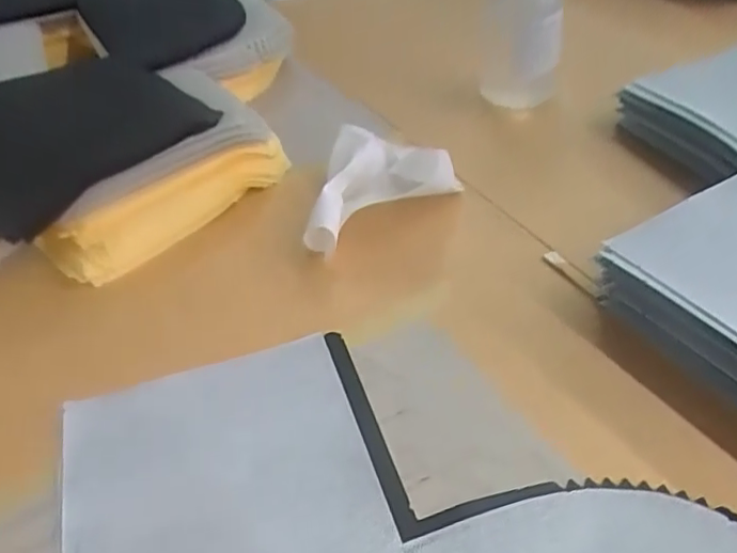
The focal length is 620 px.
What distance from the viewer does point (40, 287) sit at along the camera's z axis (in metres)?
0.390

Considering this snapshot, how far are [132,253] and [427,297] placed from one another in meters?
0.192

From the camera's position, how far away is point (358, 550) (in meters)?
0.261

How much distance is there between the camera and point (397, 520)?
0.879 feet

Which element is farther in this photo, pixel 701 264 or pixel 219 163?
pixel 219 163

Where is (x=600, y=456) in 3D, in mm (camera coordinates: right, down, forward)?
(107, 83, 286)

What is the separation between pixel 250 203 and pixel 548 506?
11.49 inches

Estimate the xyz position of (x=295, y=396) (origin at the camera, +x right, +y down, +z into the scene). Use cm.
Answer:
(-3.7, 6.1, 31.3)

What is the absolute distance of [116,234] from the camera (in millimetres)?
386

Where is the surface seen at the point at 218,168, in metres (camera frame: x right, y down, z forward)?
(-0.105, -0.076, 0.433)

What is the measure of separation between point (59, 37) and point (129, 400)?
449 millimetres

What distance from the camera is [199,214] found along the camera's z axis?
0.429 metres

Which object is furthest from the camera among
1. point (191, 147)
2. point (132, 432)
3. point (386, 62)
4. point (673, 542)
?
point (386, 62)

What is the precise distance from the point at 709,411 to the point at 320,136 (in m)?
0.531

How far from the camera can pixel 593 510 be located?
0.870 feet

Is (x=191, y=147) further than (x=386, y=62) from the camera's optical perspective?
No

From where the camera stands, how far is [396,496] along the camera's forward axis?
277 millimetres

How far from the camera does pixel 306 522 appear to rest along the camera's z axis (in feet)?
0.888

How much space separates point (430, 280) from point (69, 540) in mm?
237

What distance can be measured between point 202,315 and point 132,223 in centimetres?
7.3

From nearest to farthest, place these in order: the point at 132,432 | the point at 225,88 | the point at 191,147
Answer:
the point at 132,432
the point at 191,147
the point at 225,88

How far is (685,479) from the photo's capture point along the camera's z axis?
275mm

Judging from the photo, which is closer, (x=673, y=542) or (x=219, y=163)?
(x=673, y=542)
